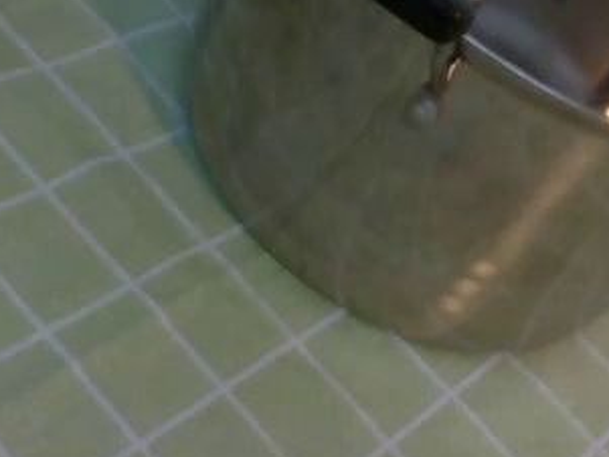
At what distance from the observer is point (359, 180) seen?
41.6 centimetres

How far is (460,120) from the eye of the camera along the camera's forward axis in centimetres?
38.4

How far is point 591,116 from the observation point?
370 mm

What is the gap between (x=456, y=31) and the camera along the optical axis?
351 mm

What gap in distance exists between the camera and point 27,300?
0.395m

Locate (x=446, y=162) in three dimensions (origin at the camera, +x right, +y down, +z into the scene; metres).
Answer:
(0.044, -0.021, 0.397)

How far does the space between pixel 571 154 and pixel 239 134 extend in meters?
0.120

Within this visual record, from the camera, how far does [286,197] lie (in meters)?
0.438

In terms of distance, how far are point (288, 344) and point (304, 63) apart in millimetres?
99

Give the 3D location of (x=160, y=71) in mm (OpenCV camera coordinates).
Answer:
(-58, -63, 493)

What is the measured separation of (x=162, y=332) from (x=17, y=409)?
6.3cm

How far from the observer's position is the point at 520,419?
465 millimetres

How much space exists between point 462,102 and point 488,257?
6.9cm

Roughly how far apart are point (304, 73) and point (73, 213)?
0.094 meters

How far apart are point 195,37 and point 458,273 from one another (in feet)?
0.520

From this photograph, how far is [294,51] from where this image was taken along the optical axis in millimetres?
408

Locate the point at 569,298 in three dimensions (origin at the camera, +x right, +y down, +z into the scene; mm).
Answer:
(95, 25, 453)

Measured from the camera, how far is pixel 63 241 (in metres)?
0.417
